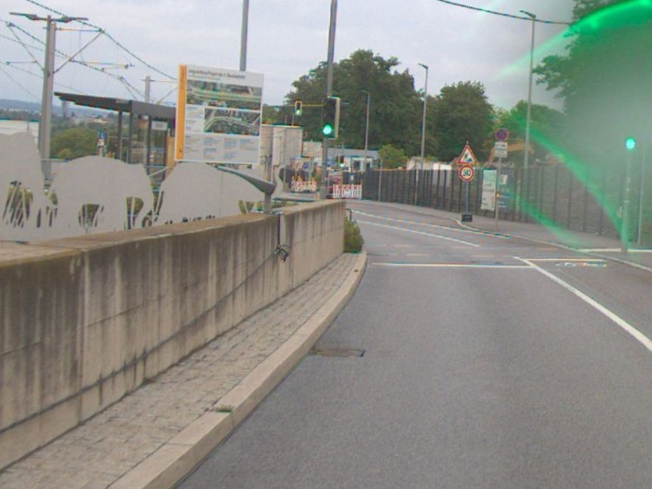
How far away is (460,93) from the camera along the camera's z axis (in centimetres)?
5725

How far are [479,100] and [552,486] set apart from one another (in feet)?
166

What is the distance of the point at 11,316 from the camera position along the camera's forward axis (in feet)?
23.3

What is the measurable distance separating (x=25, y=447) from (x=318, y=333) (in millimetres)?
6913

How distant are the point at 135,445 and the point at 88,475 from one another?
2.73ft

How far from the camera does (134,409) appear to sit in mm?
9019

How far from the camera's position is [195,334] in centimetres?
1161

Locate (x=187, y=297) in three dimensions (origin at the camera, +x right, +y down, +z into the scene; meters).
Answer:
(-1.03, 0.38, 11.38)

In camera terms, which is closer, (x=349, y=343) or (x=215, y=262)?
(x=215, y=262)

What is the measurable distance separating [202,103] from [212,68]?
118 cm

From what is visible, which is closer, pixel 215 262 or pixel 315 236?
pixel 215 262

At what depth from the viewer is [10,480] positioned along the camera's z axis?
692 centimetres

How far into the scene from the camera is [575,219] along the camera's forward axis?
49492mm

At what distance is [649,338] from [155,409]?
23.6ft

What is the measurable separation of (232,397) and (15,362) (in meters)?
2.77

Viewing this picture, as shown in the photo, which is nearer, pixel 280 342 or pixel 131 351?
pixel 131 351

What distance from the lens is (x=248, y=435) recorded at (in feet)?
29.6

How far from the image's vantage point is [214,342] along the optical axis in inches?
494

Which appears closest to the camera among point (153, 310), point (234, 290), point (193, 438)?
point (193, 438)

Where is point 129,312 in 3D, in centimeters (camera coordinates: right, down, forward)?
(-119, 39, 939)

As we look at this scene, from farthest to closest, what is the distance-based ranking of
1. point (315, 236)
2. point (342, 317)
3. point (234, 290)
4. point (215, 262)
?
point (315, 236) > point (342, 317) > point (234, 290) > point (215, 262)

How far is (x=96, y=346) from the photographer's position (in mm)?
8586

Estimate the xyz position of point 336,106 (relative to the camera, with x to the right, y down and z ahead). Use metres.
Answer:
(0.23, -3.01, 33.85)
